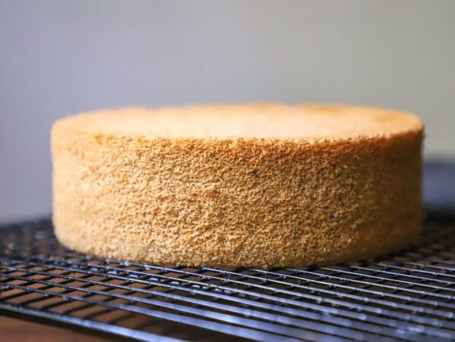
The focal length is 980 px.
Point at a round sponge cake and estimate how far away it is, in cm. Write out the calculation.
Location: (238, 184)
Opposite edges: (54, 184), (419, 184)
Span in pixels = 419 - 54 = 365 px
Real span ≈ 19.7 cm
Depth = focal length · real span / span in pixels = 980 · 19.7 / 365 = 52.9 cm
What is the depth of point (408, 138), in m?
0.557
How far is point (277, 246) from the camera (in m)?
0.521
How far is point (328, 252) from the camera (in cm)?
52.9
